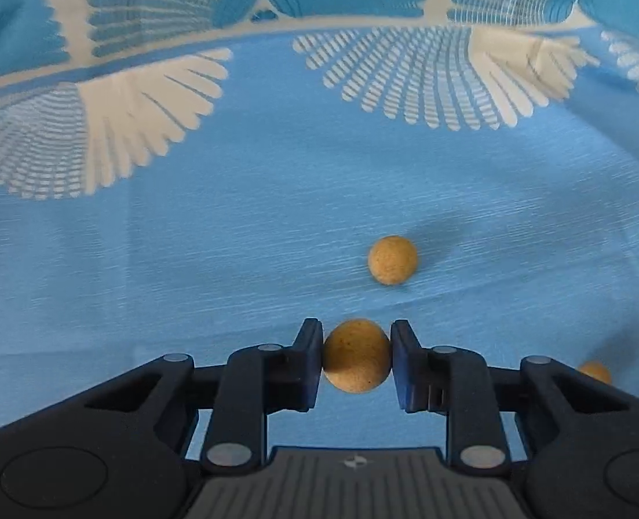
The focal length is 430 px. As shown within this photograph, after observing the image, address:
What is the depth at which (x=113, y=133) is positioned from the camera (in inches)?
10.91

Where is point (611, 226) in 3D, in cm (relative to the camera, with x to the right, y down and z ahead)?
(19.2, -1.9, 23.8)

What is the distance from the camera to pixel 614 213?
0.789ft

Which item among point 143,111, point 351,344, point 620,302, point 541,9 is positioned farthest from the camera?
point 541,9

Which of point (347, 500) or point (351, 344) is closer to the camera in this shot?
point (347, 500)

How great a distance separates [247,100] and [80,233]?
0.144 m

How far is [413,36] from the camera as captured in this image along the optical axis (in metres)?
0.283

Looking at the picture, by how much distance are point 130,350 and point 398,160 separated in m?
0.197

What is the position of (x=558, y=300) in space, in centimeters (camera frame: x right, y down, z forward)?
(13.8, 2.6, 22.2)

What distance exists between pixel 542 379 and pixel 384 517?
52mm

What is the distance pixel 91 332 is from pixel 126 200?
0.287 feet

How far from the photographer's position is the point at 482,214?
0.246 metres

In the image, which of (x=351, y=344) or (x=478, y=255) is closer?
(x=351, y=344)

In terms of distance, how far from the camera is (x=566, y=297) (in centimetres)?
22.3

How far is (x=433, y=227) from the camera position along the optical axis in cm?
24.4

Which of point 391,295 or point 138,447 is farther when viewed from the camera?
point 391,295

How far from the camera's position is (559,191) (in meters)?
0.249

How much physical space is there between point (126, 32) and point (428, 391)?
326 millimetres

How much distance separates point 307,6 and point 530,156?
0.204 m

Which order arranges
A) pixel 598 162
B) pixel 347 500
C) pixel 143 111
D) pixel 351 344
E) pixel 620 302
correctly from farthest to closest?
1. pixel 143 111
2. pixel 598 162
3. pixel 620 302
4. pixel 351 344
5. pixel 347 500

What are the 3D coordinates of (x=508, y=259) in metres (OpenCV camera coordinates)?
(0.110, 0.001, 0.234)

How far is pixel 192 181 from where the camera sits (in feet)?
0.857

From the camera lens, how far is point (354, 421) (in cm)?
20.3
